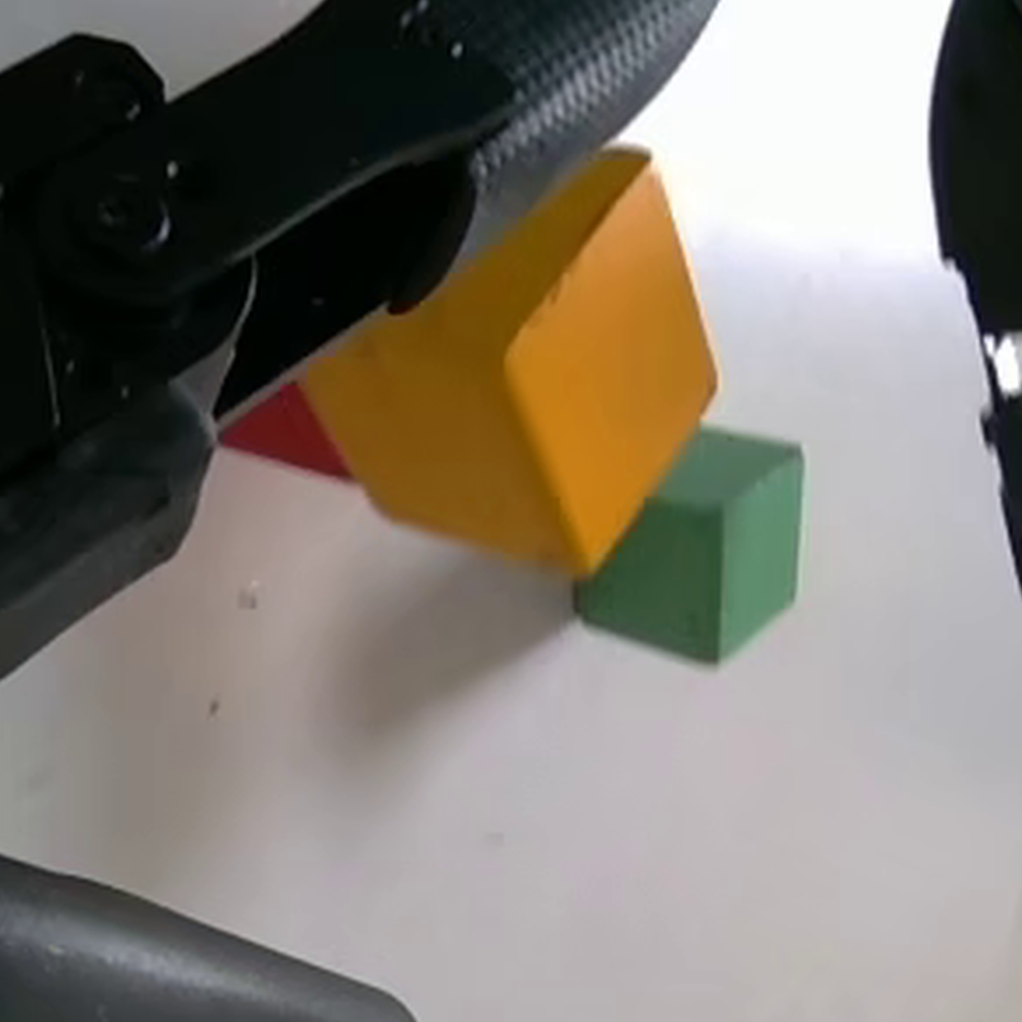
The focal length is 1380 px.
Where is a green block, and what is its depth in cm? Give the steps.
Location: (705, 568)
Endpoints: (647, 642), (797, 448)
Span in the image = sqrt((797 - 647)^2 + (642 - 448)^2) = 245 px
Actual span ≈ 6.5 cm
Distance = focal length * actual span / span in the image = 1380 * 6.5 / 245 = 36.6 cm
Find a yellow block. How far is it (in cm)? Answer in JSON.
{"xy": [509, 418], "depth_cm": 19.5}
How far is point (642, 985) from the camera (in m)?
0.503
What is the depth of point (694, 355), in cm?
22.2
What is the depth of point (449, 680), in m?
0.367
